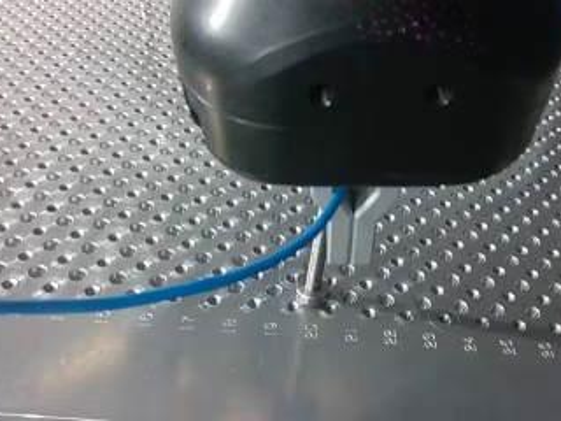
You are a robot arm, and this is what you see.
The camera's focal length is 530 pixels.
The camera is separated from pixel (62, 293) by 267 mm.
The distance between the lens and the thin post at pixel (314, 264) is 262 mm.
The distance from the camera to pixel (23, 342) is 244 mm.
With pixel (18, 285) set to zero depth, pixel (544, 127) sits at 177 mm.
In camera coordinates, pixel (60, 251) has a depth of 290 mm.
Pixel (144, 218) appears at a camera distance of 316 mm.
